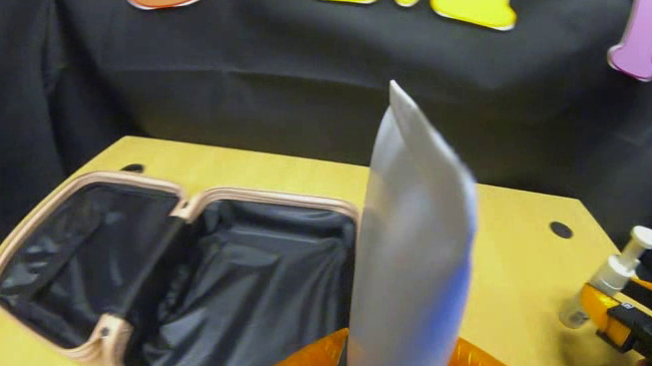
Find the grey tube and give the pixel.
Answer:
[408, 282]

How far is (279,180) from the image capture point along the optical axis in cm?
56.4

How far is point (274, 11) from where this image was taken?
46.2 centimetres

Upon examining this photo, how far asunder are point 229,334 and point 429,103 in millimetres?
496

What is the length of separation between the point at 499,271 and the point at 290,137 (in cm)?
44.9

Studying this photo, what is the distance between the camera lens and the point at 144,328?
0.811 feet

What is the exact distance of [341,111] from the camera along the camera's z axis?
21.82 inches

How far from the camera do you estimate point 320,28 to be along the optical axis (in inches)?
18.48

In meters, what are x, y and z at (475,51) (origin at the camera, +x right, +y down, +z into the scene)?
(0.238, -0.257, 0.448)

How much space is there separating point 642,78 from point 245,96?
2.654 ft

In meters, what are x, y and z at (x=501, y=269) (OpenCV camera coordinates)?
(0.249, 0.144, 0.394)

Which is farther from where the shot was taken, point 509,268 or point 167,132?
point 167,132

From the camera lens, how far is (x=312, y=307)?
0.316 meters

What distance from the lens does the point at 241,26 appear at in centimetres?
48.3

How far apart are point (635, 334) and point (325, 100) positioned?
0.581m

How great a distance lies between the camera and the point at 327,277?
0.355 metres

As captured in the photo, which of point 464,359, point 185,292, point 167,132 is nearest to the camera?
point 464,359

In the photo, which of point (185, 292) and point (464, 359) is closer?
point (464, 359)

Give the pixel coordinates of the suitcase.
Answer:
(178, 282)
